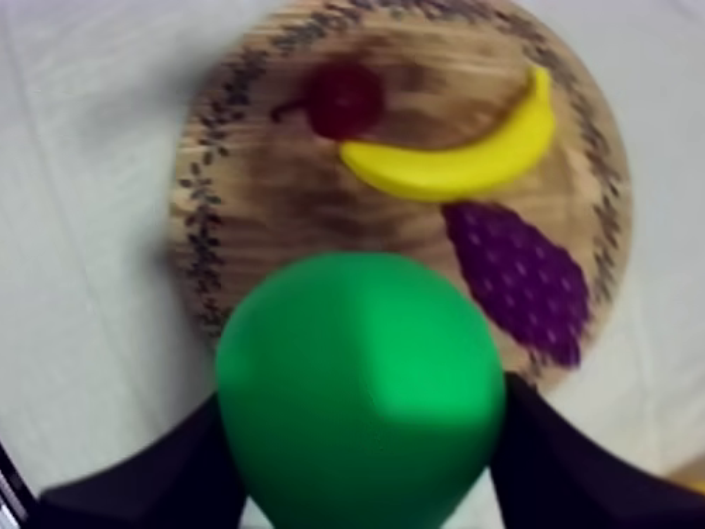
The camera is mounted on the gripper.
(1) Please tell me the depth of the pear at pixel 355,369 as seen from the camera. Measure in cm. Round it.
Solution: about 10 cm
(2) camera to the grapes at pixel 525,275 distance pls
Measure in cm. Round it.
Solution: about 30 cm
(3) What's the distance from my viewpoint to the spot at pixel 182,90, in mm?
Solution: about 307 mm
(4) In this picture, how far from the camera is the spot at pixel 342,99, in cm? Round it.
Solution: about 28 cm
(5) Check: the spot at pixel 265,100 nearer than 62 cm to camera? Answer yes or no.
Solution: yes
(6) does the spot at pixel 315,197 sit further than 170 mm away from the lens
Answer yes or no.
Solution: yes
